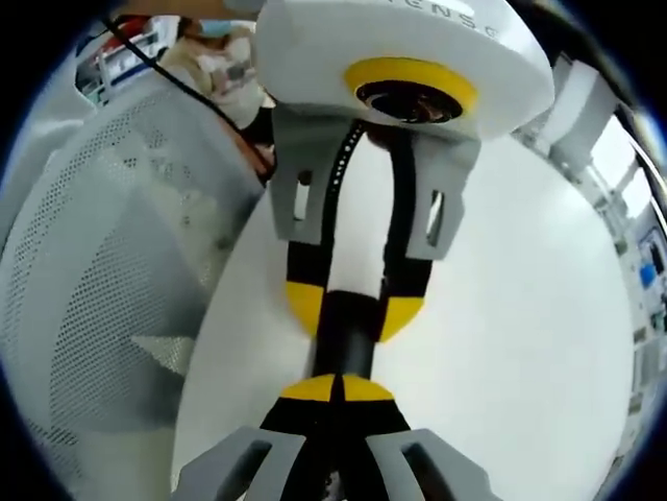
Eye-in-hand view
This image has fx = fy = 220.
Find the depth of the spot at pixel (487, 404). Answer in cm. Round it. 13 centimetres
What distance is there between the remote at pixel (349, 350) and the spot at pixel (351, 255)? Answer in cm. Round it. 8 centimetres
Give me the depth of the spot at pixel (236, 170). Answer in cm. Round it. 19 centimetres
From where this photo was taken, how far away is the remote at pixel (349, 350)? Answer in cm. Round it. 13 centimetres
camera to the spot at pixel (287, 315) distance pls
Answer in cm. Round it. 16 centimetres
